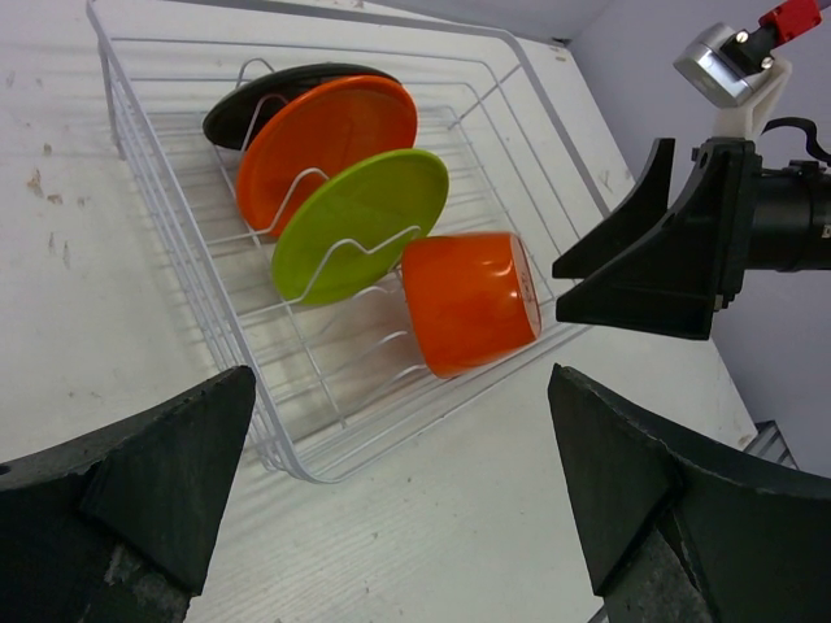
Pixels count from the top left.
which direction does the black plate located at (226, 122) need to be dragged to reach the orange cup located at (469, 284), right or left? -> Right
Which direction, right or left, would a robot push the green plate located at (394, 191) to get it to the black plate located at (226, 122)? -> Left
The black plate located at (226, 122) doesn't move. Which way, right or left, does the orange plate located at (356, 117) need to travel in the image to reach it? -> Left
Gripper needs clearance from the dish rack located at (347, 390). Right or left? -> Right
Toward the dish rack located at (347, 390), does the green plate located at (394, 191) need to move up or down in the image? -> Down
